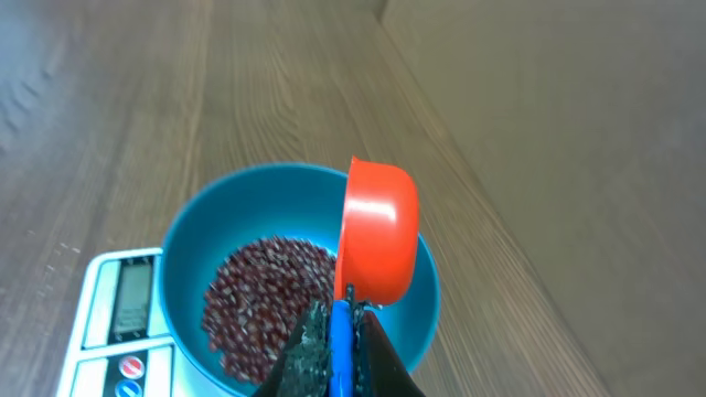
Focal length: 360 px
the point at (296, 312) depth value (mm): 248
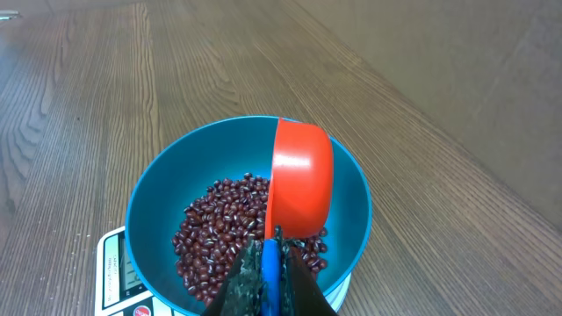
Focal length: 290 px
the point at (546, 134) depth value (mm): 279
